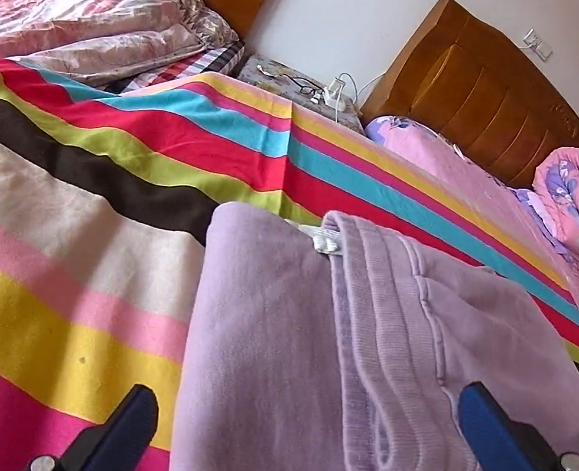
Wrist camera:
Work out how far the point near [299, 80] is from the camera's viewpoint. 1368 millimeters.
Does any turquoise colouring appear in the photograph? Yes, turquoise colouring appears in the photograph.
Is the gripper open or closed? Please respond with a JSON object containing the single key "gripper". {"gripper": "open"}
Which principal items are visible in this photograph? Striped bedspread, lavender garment, wooden headboard, pillows, white charger with cables, wall outlet
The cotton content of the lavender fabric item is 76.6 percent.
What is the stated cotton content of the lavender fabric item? 76.6 percent
Which one's nearer, the spot at pixel [492, 51] or the spot at pixel [241, 163]? The spot at pixel [241, 163].
Estimate how far the spot at pixel [397, 438] lies from the point near [299, 80] in the physical scene. 1419 millimeters.
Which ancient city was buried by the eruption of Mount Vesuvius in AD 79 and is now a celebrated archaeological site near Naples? Pompeii
